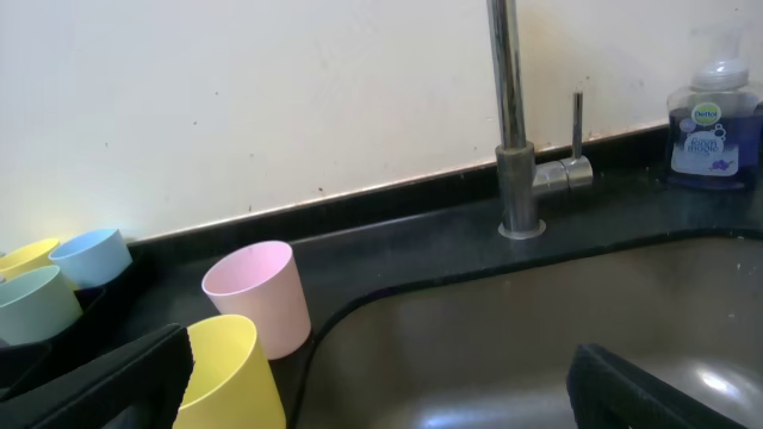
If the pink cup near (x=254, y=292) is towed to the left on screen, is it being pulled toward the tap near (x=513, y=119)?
no
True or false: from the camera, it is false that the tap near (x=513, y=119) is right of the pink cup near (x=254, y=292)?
false
